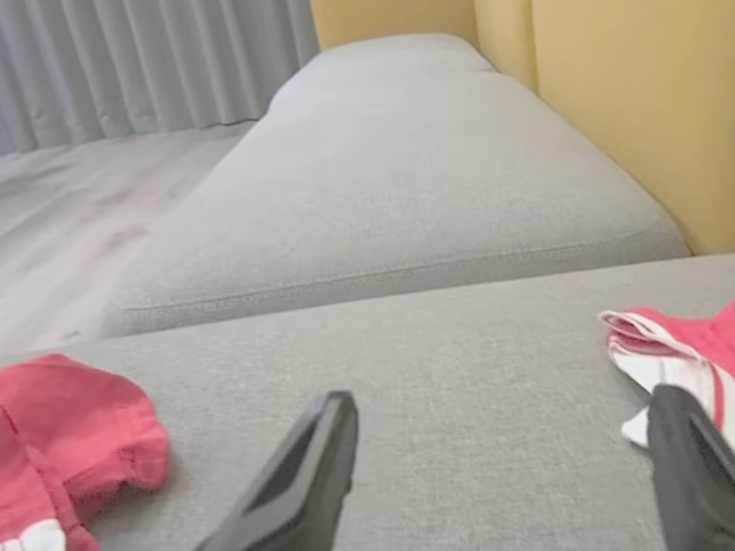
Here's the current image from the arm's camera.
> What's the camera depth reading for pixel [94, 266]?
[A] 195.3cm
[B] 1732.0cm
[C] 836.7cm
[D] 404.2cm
[A]
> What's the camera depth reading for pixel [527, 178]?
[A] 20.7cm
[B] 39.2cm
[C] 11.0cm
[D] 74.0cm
[D]
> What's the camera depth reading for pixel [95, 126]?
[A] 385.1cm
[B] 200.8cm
[A]
